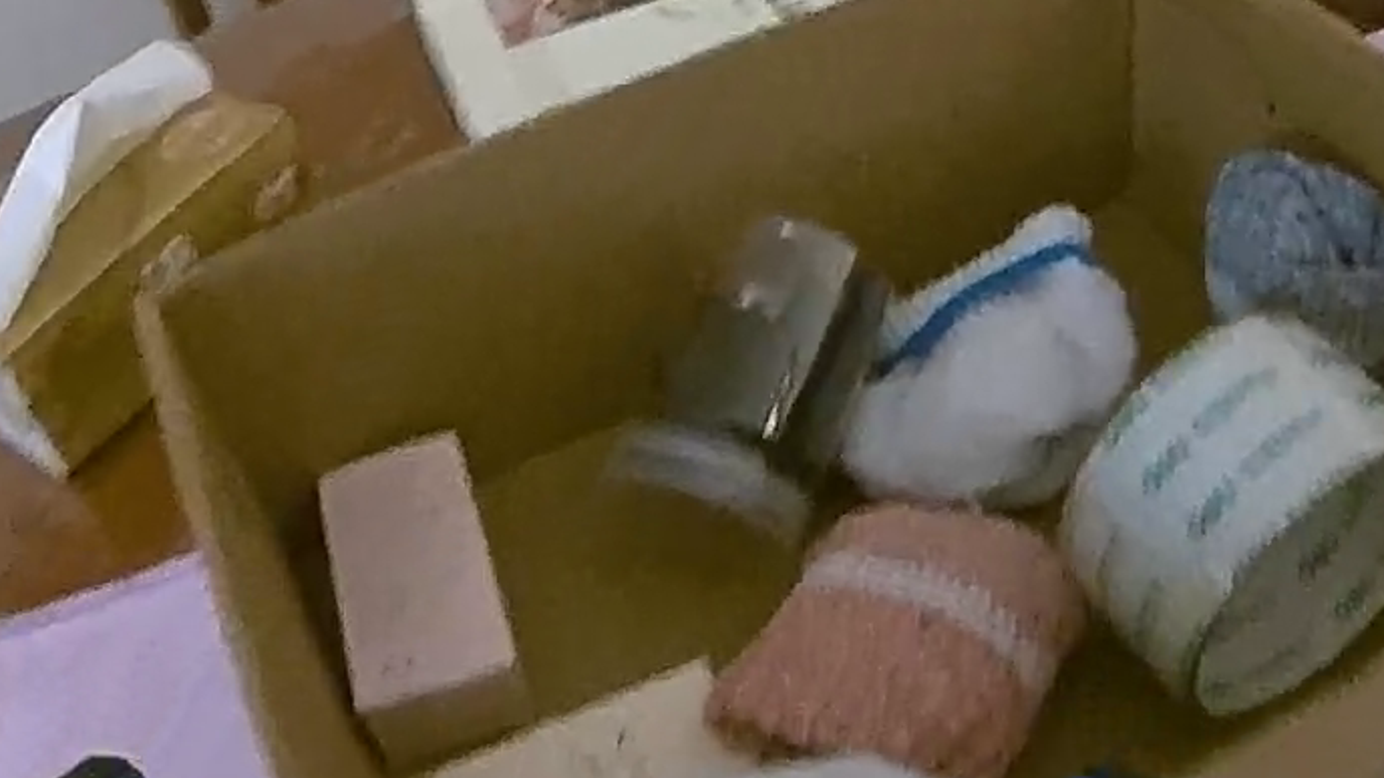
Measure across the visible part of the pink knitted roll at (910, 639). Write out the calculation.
True size ≈ 6.6 cm
Edge pixels: (771, 616), (1062, 666)
Size in the image = sqrt((1062 - 771)^2 + (666 - 616)^2) = 295 px
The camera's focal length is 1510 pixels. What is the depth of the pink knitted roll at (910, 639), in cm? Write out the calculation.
Distance = focal length * true size / size in the image = 1510 * 6.6 / 295 = 33.8 cm
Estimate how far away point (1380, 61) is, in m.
0.31
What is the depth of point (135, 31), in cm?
127.3
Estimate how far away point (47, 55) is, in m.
1.25
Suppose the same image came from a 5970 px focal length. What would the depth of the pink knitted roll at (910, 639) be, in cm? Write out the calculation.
Distance = focal length * true size / size in the image = 5970 * 6.6 / 295 = 133.6 cm
